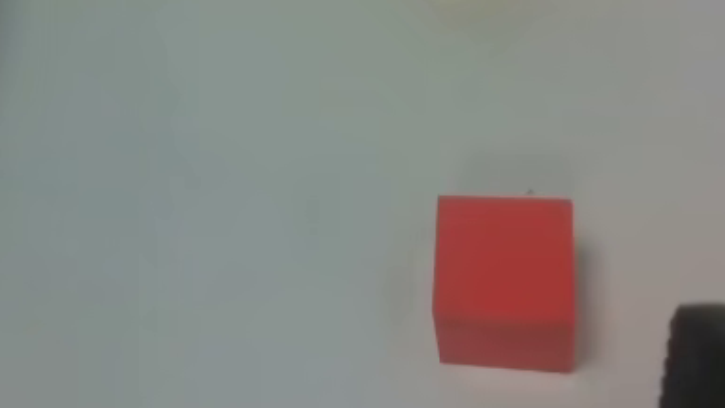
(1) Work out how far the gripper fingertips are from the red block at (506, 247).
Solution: 214 mm
